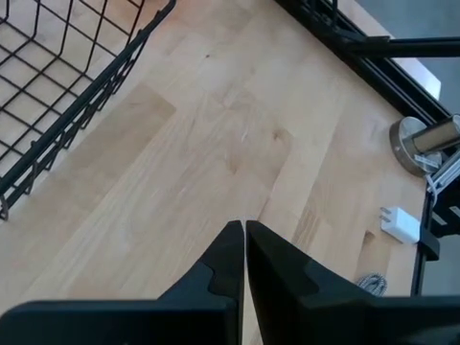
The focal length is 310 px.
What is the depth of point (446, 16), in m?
2.989
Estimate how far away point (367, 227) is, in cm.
40.2
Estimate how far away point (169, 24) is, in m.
0.380
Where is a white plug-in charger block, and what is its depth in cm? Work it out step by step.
Pixel: (399, 223)
Endpoints: (382, 213), (419, 235)
Size in pixels = √((419 - 382)² + (235 - 213)²) = 43 px
True size ≈ 5.3 cm
Depth = focal length · true size / size in pixels = 310 · 5.3 / 43 = 38.2 cm
